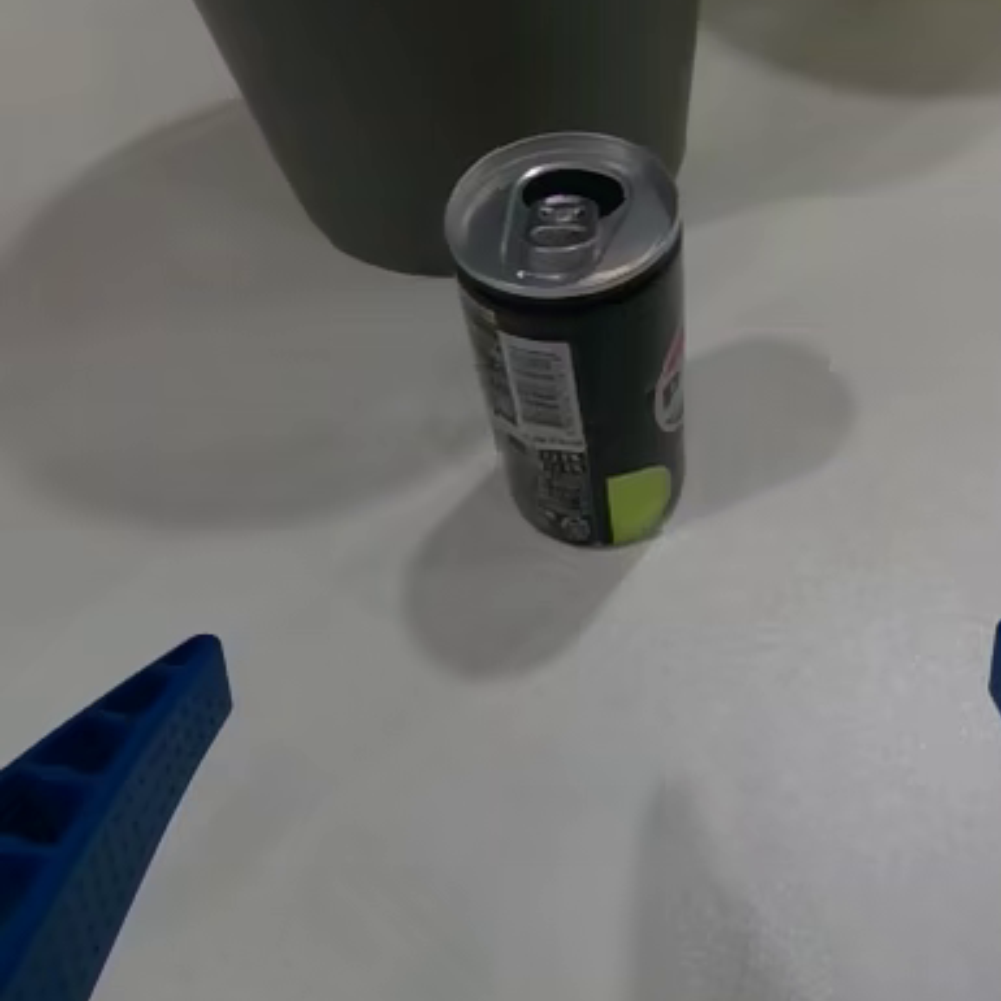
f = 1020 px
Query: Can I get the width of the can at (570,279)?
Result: About 4.8 cm
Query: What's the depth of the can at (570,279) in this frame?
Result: About 21.2 cm
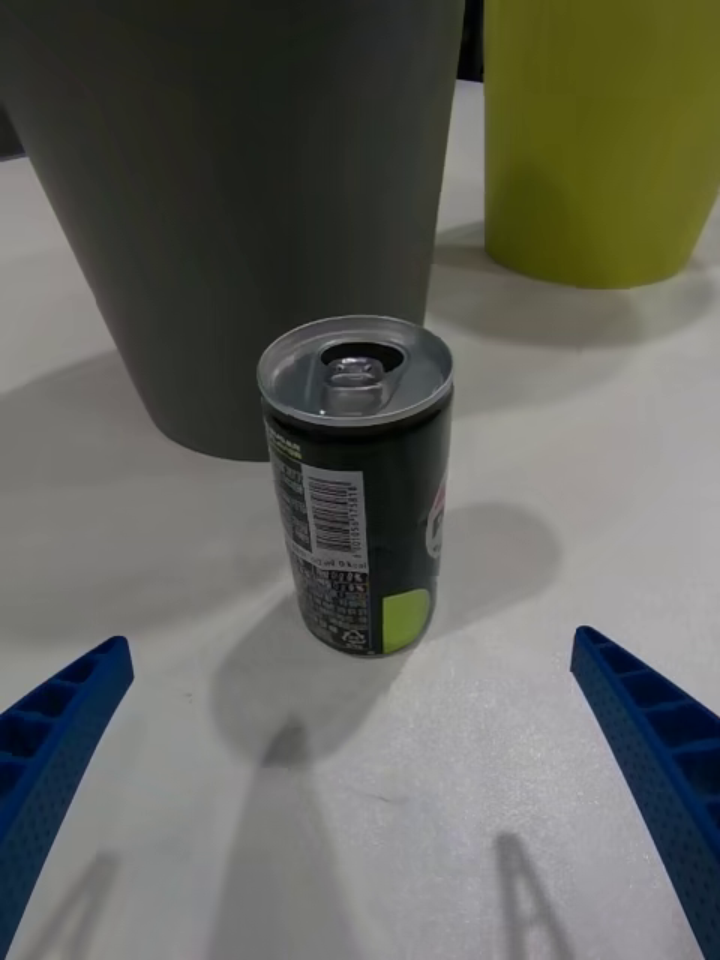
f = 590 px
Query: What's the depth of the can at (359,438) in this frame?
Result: About 14.2 cm
